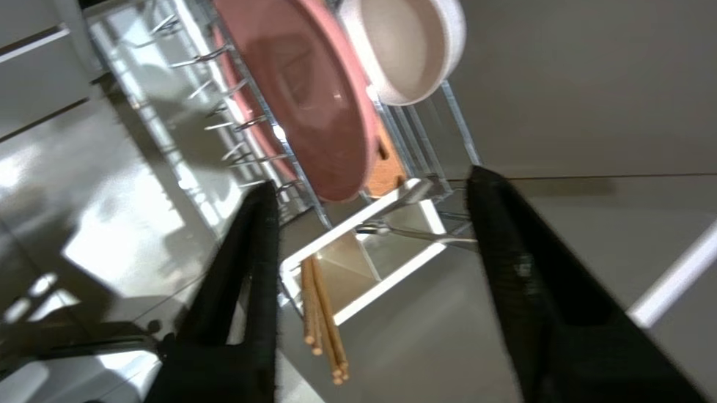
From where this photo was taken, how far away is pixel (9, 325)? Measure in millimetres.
791 millimeters

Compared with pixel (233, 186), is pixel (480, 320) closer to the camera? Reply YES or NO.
YES

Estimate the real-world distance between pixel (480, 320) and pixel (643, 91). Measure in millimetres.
252 millimeters

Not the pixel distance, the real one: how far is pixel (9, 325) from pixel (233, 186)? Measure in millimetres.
471 millimeters

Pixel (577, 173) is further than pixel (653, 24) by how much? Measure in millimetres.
146 millimeters

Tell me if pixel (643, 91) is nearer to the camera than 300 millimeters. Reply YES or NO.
NO

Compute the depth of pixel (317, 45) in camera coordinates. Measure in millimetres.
389 millimeters

